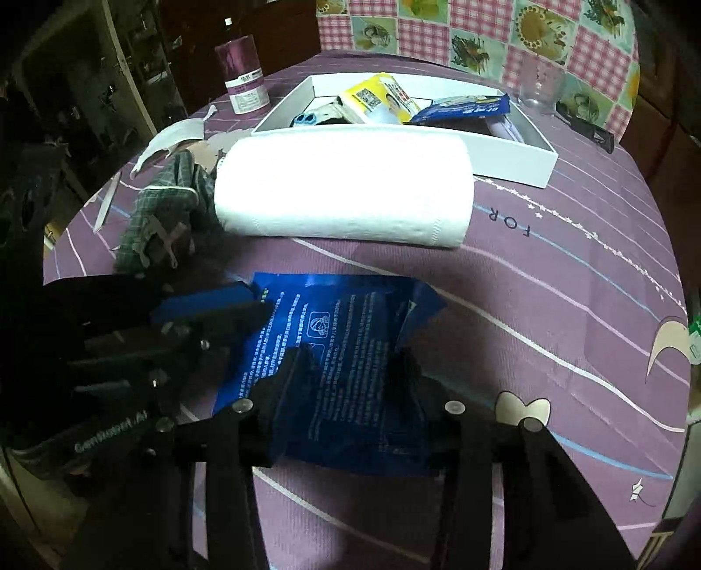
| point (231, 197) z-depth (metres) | 0.13 |
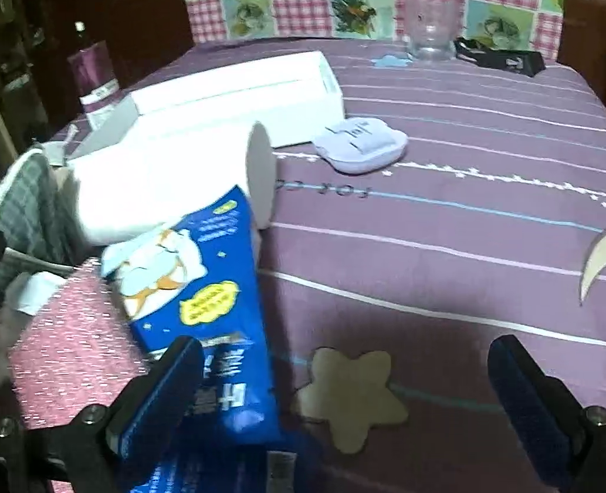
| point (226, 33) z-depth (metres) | 0.70 |
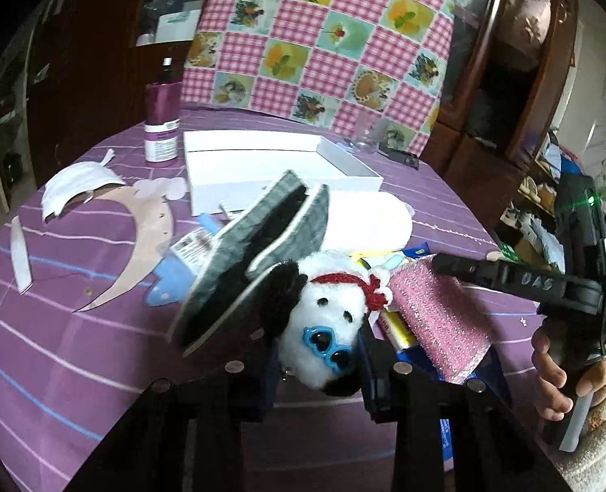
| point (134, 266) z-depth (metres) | 0.19 |
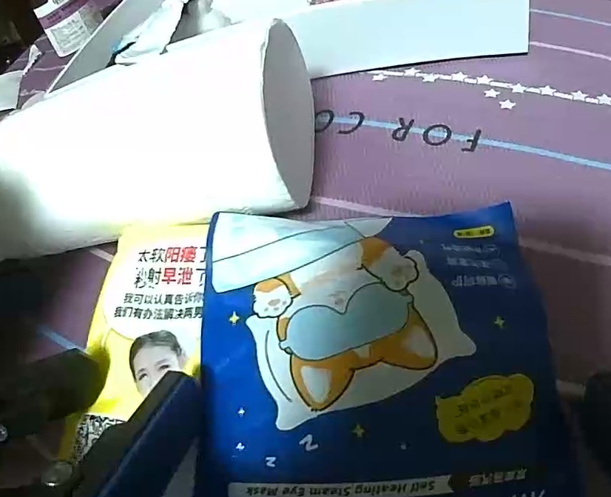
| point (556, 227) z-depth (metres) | 0.13 |
